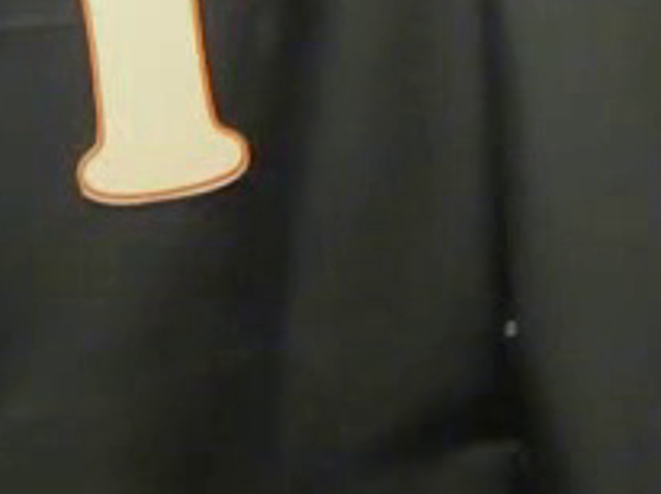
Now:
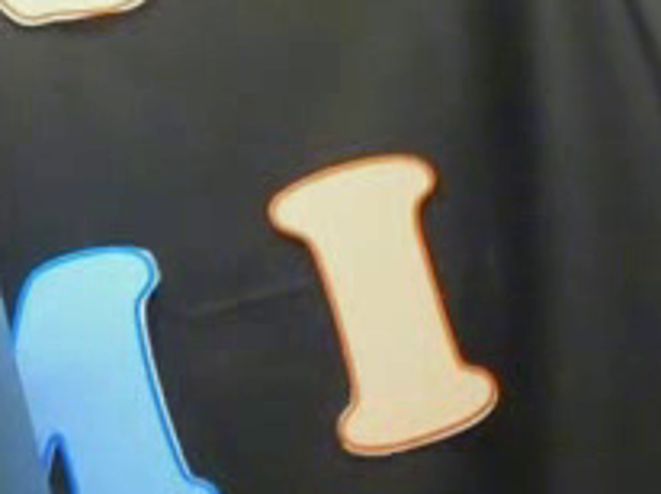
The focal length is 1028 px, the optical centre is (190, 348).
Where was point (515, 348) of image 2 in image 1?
[274, 120]
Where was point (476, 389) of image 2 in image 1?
[227, 152]
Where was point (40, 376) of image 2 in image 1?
out of view
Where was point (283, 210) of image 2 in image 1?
out of view
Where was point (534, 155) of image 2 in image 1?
out of view
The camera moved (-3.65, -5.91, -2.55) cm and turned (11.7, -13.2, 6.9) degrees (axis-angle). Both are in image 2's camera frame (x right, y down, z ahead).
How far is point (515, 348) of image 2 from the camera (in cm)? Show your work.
Same point in image 1: (274, 120)
Lens distortion: too large to triangulate
Estimated depth: about 91.5 cm
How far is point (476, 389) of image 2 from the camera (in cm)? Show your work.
Same point in image 1: (227, 152)
Lens distortion: too large to triangulate
Estimated depth: about 90.4 cm
